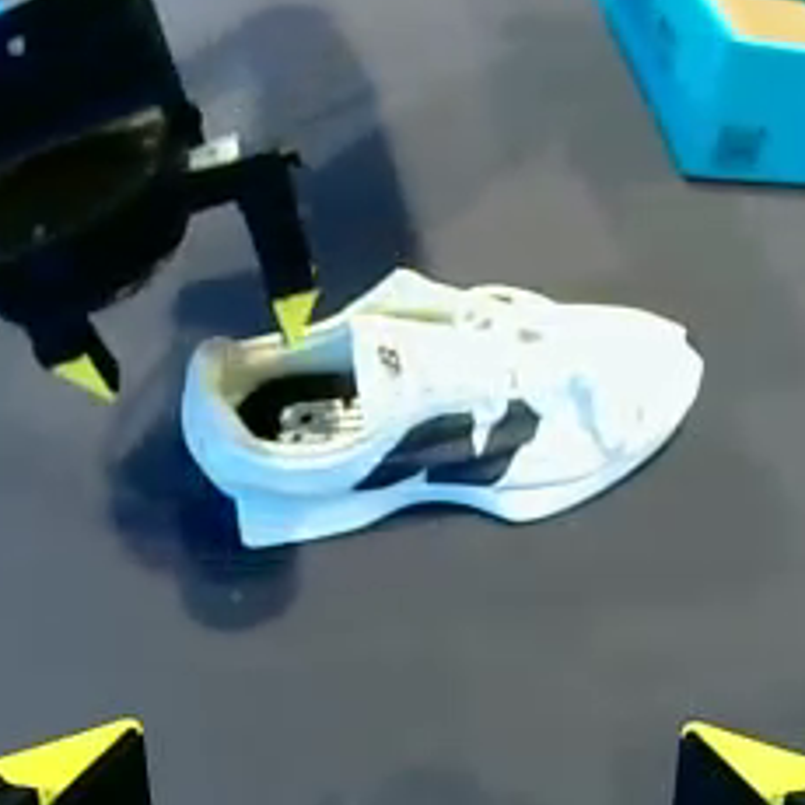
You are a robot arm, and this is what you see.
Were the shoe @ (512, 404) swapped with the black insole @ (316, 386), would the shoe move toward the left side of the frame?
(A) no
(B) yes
B
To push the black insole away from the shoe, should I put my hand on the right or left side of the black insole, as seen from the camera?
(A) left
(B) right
B
